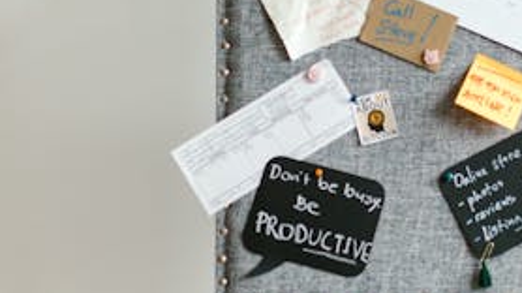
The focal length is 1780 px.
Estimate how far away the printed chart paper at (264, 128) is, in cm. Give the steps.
Edge pixels: (187, 187), (348, 89)
Real size ≈ 20.1 cm
Size in the image = √((348 - 187)² + (187 - 89)²) = 188 px
Distance from the camera = focal length × real size / size in the image = 1780 × 20.1 / 188 = 190.3 cm
